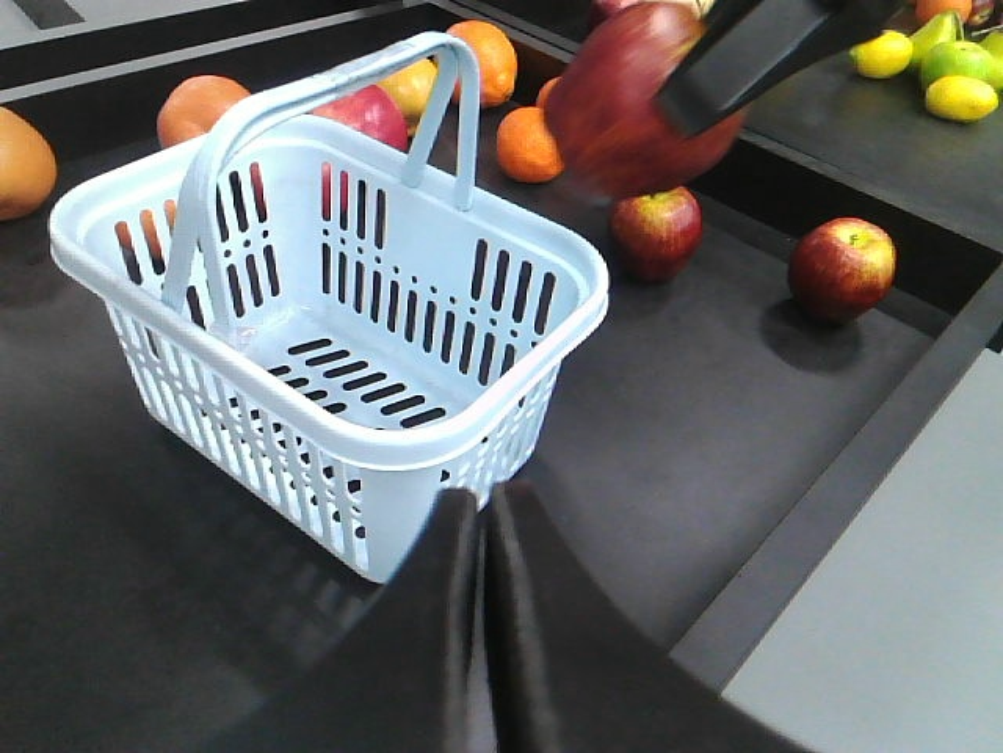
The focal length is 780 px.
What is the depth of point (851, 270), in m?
0.584
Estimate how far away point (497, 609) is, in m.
0.099
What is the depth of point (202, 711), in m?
0.384
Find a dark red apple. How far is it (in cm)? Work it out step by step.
Position in the image: (840, 267)
Edge pixels: (817, 228), (868, 309)
Size in the image = √((868 − 817)² + (309 − 228)²) = 96 px
Physical size ≈ 7.3 cm
Distance from the camera = focal length × physical size ÷ size in the image = 780 × 7.3 ÷ 96 = 59.3 cm
